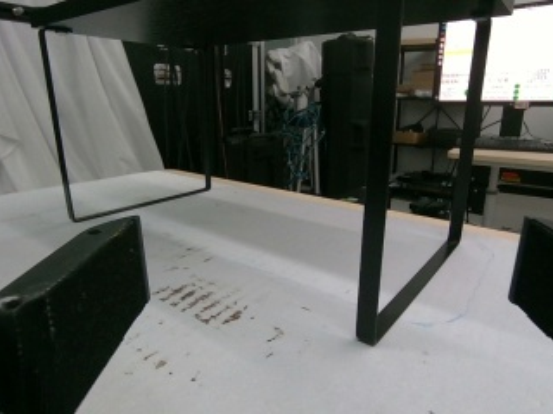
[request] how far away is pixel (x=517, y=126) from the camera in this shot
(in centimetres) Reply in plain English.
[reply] Looks like 143.2 centimeters.
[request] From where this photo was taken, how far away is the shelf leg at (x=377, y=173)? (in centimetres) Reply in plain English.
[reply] 18.4 centimeters, roughly.
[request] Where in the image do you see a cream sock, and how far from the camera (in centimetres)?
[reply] I can't spot any cream sock.
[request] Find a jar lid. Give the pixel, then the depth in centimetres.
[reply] There isn't a jar lid in this view.
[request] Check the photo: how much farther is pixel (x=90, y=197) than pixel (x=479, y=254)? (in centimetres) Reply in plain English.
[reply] The gap is 20.7 centimeters.
